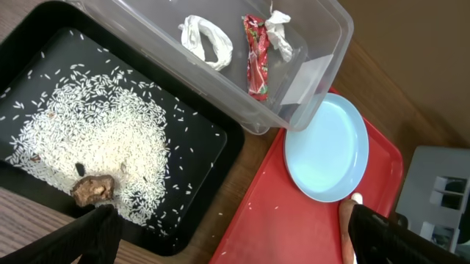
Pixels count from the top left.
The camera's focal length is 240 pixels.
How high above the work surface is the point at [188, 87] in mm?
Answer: 38
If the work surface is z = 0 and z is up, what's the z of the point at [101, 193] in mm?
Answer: 25
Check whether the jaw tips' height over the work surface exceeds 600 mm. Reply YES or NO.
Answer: NO
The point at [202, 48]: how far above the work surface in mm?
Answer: 21
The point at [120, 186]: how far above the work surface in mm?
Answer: 0
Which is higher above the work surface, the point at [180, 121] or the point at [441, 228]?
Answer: point at [441, 228]
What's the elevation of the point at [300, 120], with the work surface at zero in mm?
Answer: 99
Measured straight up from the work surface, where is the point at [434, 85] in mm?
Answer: 56
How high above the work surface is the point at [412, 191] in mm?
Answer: 18
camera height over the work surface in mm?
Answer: 330
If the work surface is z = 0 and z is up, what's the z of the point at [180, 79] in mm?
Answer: 33
